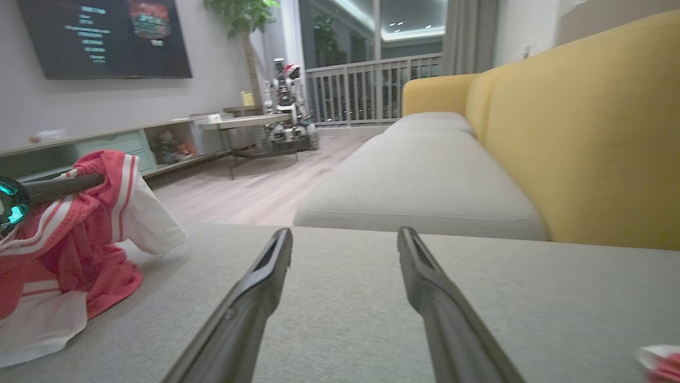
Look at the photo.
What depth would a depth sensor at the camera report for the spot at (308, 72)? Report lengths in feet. 13.3 feet
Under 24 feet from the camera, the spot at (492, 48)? yes
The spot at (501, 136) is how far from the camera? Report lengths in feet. 3.3 feet
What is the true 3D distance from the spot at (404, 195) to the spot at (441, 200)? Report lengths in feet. 0.3 feet
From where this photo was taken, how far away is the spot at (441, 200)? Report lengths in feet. 1.9 feet
